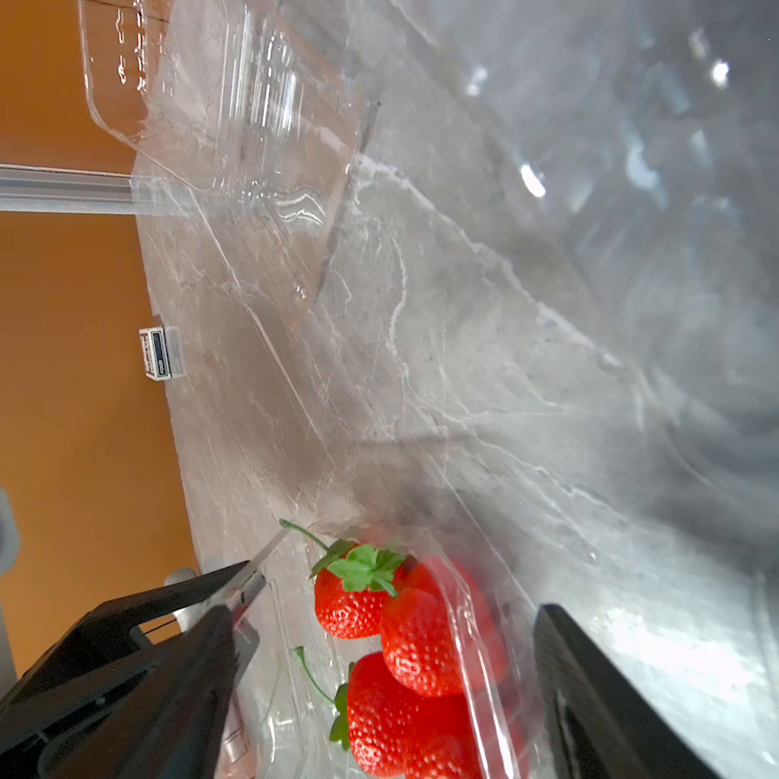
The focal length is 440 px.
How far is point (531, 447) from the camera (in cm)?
13.0
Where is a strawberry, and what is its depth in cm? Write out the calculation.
Location: (360, 574)
Endpoints: (321, 623), (345, 539)
Span in the image = √((345 - 321)² + (623 - 539)²) = 87 px
Physical span ≈ 3.4 cm
Distance = focal length × physical span / span in the image = 440 × 3.4 / 87 = 17.2 cm
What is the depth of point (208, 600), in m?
0.214
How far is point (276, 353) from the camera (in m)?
0.280
